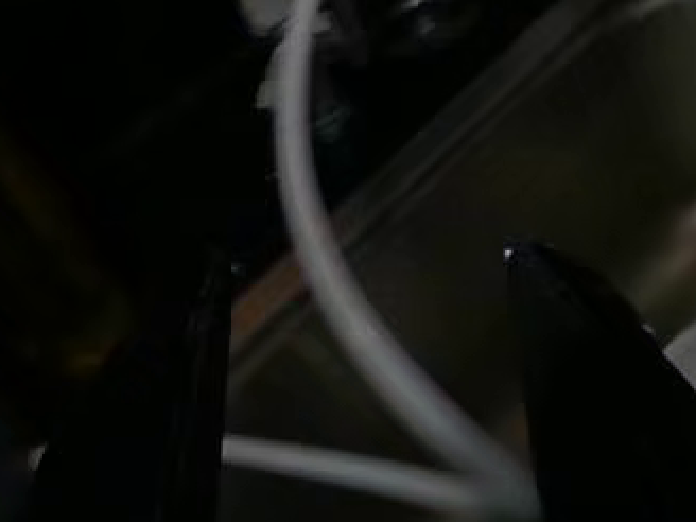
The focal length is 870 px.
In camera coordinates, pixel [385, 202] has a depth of 0.491 meters.
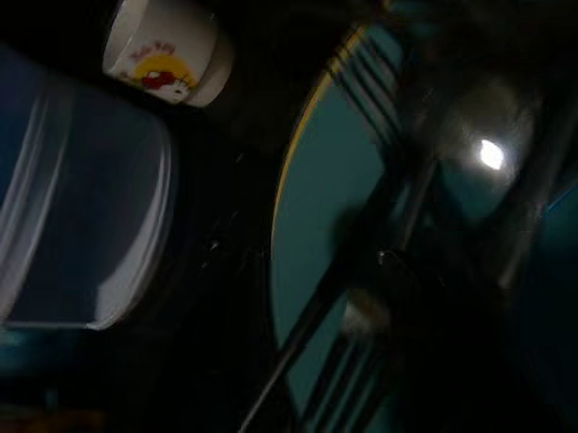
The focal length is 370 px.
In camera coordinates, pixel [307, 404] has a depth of 0.121 meters.
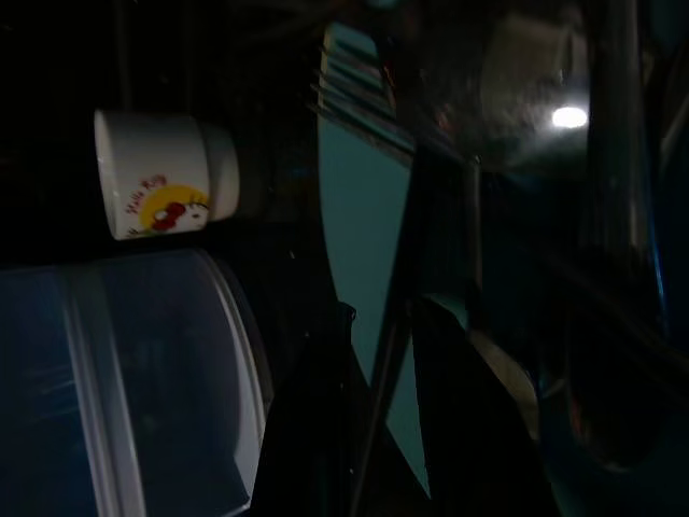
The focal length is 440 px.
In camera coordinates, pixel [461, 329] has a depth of 0.088 meters.
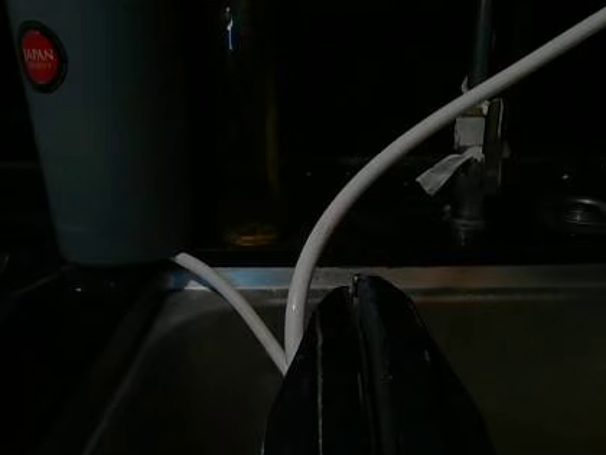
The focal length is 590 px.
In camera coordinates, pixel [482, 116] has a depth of 0.466 meters.
